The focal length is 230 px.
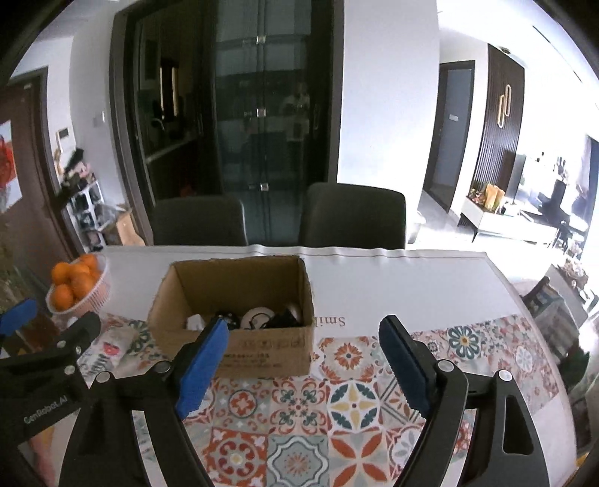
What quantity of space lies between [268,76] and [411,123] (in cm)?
90.2

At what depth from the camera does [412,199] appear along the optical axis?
1438mm

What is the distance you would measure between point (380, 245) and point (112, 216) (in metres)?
1.83

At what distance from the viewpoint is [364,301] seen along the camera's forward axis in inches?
19.83

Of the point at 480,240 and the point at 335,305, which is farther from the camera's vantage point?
the point at 480,240

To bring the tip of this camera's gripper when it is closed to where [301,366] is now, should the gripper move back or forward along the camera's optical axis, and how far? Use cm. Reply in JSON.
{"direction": "forward", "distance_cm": 20.2}

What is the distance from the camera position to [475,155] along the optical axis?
186.3 centimetres

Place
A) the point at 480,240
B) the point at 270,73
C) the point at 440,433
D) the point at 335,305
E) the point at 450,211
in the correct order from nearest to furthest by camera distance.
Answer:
the point at 440,433
the point at 335,305
the point at 270,73
the point at 480,240
the point at 450,211

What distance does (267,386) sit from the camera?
0.35m

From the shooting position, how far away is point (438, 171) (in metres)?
3.15

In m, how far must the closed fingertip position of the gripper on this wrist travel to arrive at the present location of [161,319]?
0.28

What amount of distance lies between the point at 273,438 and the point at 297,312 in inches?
8.90

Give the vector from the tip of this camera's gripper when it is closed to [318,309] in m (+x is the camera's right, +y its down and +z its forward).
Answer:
(0.031, 0.073, 0.359)

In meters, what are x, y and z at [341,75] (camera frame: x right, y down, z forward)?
(0.214, -0.996, 0.959)

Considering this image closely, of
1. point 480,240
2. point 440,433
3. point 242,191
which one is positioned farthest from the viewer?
point 480,240

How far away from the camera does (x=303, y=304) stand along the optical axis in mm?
393

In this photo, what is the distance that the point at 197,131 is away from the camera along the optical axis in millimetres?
1253

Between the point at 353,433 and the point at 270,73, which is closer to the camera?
the point at 353,433

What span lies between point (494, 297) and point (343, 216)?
57.4 centimetres

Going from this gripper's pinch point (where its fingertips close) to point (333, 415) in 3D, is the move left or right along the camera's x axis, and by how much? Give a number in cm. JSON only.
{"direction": "right", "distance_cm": 4.8}

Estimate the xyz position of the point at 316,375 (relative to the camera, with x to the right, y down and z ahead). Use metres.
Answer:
(0.024, 0.204, 0.365)

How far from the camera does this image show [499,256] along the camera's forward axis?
180.6cm

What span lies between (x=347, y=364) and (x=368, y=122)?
1.26 m

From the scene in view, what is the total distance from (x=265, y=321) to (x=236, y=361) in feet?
0.33

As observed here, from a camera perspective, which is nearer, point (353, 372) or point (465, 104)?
point (353, 372)

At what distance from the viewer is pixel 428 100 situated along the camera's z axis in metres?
1.00

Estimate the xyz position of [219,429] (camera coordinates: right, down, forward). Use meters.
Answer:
(-0.133, 0.272, 0.276)
